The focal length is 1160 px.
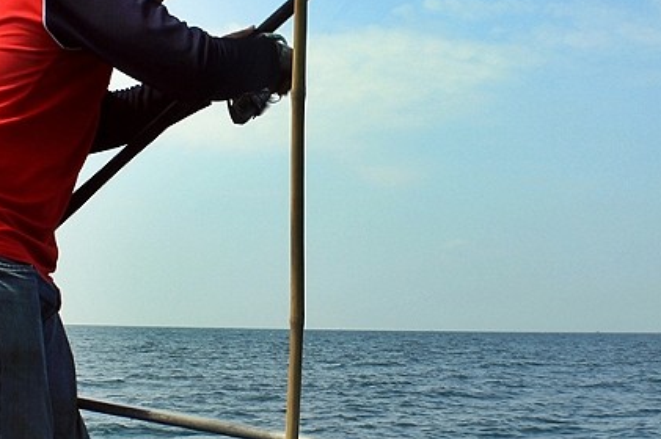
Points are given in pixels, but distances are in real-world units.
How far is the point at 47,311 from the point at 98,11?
0.55 metres

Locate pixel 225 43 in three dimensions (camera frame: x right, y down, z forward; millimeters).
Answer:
(-170, -285, 1860)

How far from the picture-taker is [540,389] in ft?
107

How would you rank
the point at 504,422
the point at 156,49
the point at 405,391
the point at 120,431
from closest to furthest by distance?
1. the point at 156,49
2. the point at 120,431
3. the point at 504,422
4. the point at 405,391

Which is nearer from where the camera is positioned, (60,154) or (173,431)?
(60,154)

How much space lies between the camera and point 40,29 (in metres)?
1.90

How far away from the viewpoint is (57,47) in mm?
1905

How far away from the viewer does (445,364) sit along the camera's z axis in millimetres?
49997

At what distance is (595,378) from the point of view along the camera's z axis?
128 ft

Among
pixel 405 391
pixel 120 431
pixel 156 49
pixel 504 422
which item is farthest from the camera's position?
pixel 405 391

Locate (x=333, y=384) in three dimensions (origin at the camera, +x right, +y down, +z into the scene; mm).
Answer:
(83, 4533, 32184)

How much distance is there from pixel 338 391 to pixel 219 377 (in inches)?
288

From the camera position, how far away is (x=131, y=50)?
5.92ft

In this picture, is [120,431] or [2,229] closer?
[2,229]

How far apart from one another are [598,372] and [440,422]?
25003 millimetres

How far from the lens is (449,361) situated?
54.3 metres

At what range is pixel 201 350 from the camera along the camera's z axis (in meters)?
66.5

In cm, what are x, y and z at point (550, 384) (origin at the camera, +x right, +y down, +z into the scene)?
(657, 493, 3504)

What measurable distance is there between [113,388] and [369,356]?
30.7 m

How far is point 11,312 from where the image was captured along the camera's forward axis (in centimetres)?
185

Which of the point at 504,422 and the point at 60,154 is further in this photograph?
the point at 504,422

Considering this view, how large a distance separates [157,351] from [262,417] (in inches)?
1634

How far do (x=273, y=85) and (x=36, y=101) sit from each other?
0.40m
